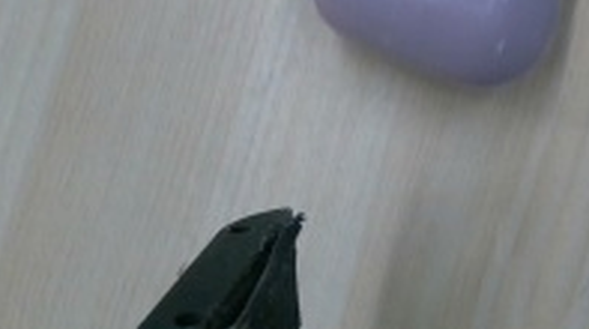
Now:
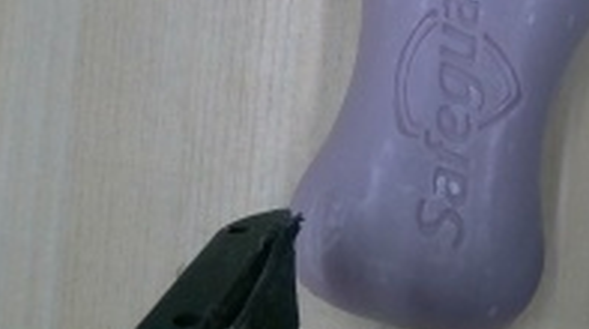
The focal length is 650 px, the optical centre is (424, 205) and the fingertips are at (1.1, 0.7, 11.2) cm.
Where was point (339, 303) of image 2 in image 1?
[353, 28]
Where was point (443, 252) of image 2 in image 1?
out of view
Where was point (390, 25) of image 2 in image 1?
out of view
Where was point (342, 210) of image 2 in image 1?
out of view
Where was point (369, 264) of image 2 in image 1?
out of view
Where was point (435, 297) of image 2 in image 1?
[449, 14]
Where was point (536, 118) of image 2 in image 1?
out of view
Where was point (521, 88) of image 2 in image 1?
out of view
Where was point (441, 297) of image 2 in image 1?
[455, 15]
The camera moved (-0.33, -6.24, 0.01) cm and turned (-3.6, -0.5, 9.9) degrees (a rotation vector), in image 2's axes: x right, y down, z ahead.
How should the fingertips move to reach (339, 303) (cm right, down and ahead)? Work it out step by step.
In image 1: (353, 28)
Lens distortion: small
Without the rotation = (353, 28) rotated by (3.6, 0.5, -9.9) degrees = (324, -2)
Disparity in y = -2 − 303 = -305 px
Pixels from centre = -2 − 205 = -207 px
Depth = (focal length × move down − pixels from centre × move ahead) ÷ disparity = (650 × (-6.24) − (-207) × 0.01) ÷ (-305) = (-4056 − (-2.07)) ÷ (-305) = -4053.93 ÷ (-305) = 13.3 cm
Right of the camera = (x − centre x) × depth ÷ focal length = (339 − 424) × 13.3 ÷ 650 = -1.7 cm
Down from the camera = (y − centre y) × depth ÷ focal length = (303 − 205) × 13.3 ÷ 650 = 2.0 cm
From the fingertips = (right, down, depth) − fingertips = (-1.7, 2.0, 13.3) − (1.1, 0.7, 11.2) = (-2.8, 1.3, 2.1) cm
Would closing now pinch that exact spot? no
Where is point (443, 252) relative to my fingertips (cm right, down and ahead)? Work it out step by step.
In image 1: out of view, so can't triangulate
Estimated depth ≈ 12.1 cm
Right of the camera = (x − centre x) × depth ÷ focal length = (443 − 424) × 12.1 ÷ 650 = 0.4 cm
Down from the camera = (y − centre y) × depth ÷ focal length = (252 − 205) × 12.1 ÷ 650 = 0.9 cm
From the fingertips = (right, down, depth) − fingertips = (0.4, 0.9, 12.1) − (1.1, 0.7, 11.2) = (-0.7, 0.2, 0.9) cm
Would closing now pinch that exact spot? maybe
